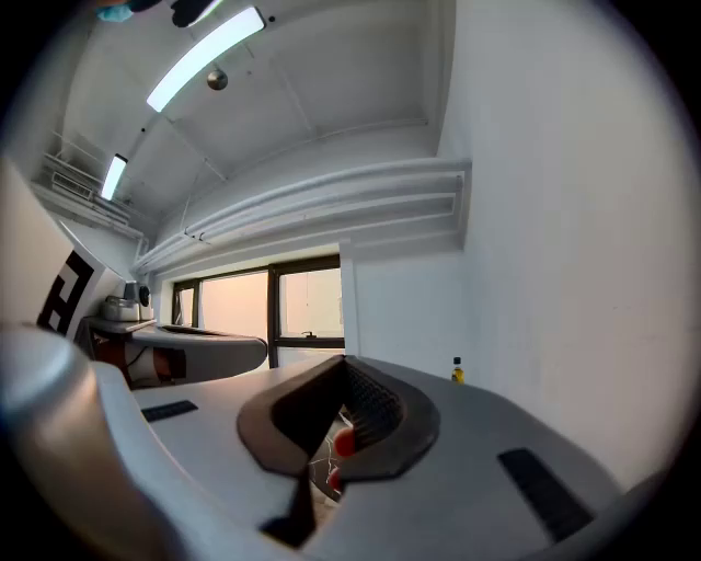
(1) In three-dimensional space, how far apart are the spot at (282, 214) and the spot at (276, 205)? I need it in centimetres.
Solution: 8.7 cm
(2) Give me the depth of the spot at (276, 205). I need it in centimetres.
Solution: 125.8 cm
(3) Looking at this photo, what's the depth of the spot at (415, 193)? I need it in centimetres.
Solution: 114.7 cm
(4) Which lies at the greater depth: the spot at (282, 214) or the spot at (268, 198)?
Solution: The spot at (282, 214)
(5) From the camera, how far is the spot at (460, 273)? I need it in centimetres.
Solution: 118.6 cm
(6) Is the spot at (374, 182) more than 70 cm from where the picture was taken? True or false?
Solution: True
